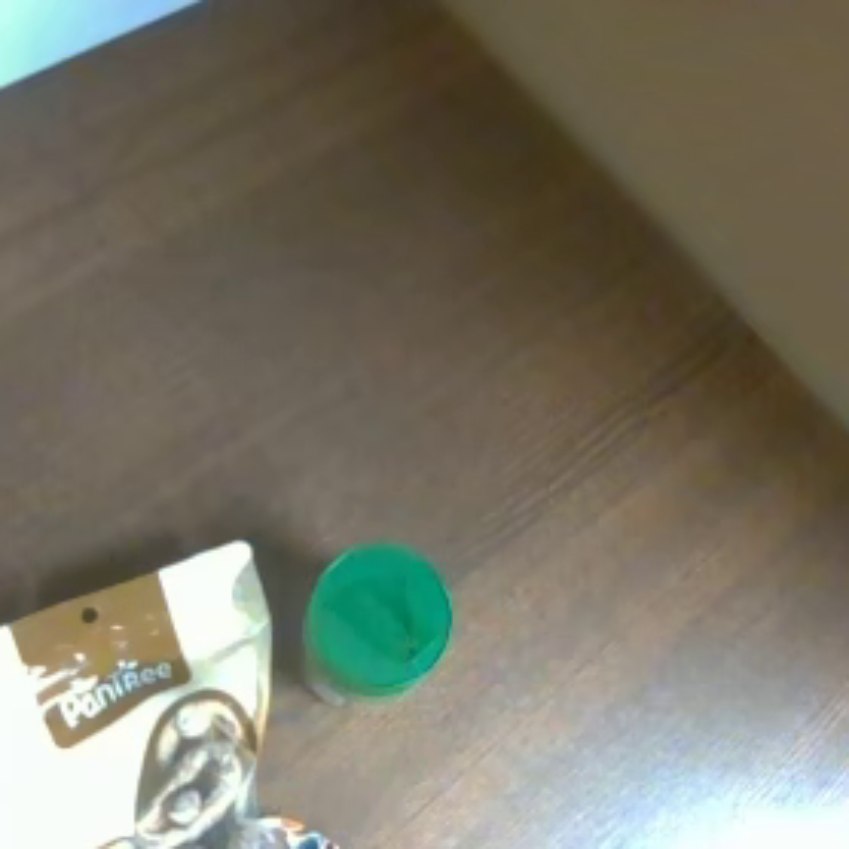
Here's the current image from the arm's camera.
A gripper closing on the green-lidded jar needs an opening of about six centimetres.
